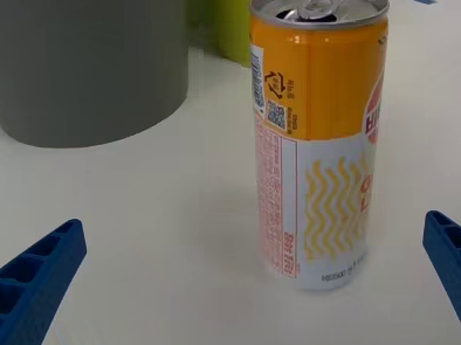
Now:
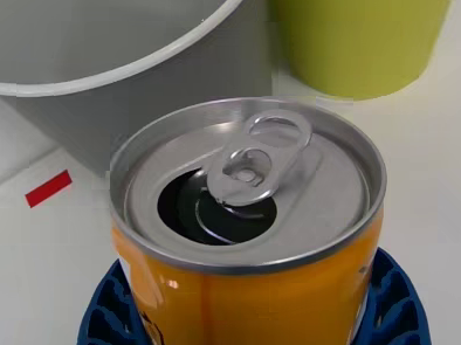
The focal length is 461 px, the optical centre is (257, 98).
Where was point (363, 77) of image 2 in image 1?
hidden
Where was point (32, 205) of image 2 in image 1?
out of view
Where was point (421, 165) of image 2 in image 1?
hidden
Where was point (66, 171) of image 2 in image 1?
out of view
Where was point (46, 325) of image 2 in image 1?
out of view
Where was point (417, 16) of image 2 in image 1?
out of view
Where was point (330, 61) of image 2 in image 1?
hidden
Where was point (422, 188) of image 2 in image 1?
hidden
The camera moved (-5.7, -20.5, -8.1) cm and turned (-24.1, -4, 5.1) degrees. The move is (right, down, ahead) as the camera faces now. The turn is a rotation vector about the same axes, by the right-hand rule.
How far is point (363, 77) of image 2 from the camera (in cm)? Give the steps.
Match in image 1: hidden, so can't triangulate
Depth ≈ 42.8 cm
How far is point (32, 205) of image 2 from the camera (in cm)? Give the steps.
Match in image 1: out of view, so can't triangulate
Depth ≈ 44.5 cm
